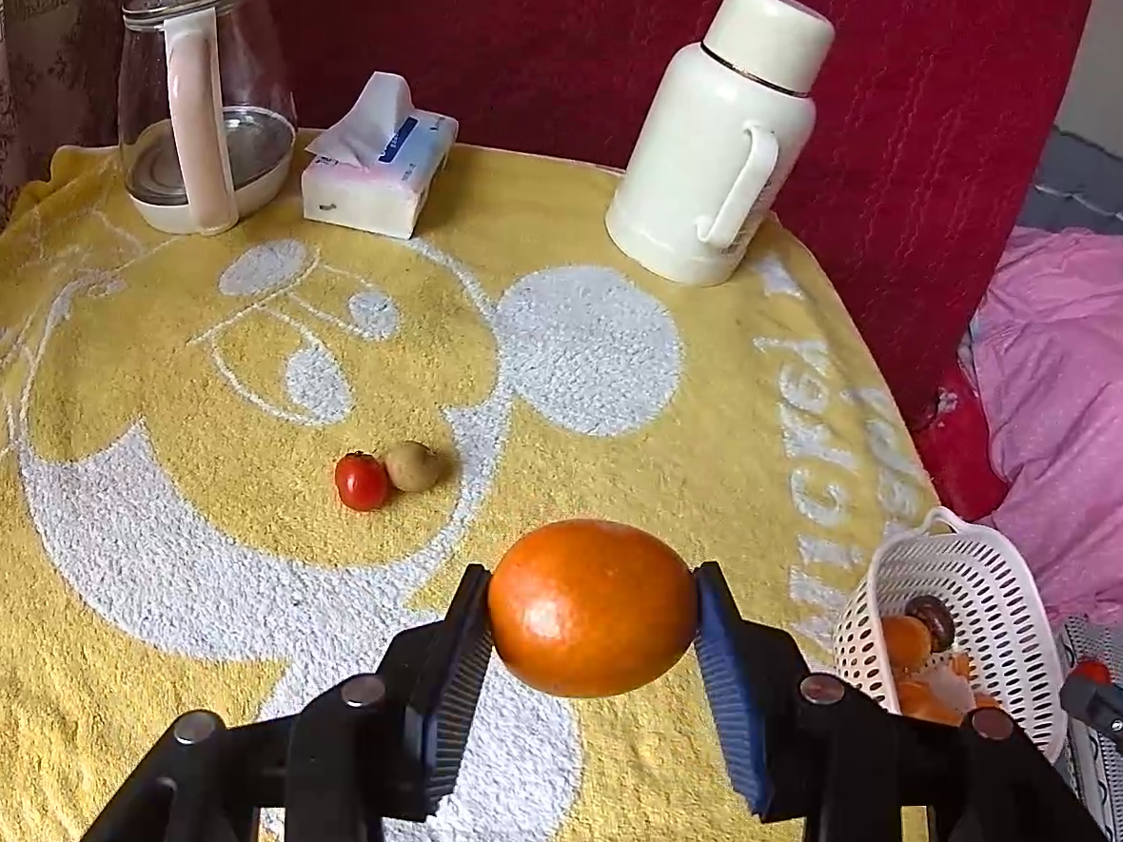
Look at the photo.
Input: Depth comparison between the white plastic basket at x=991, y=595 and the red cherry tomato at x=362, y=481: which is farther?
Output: the white plastic basket
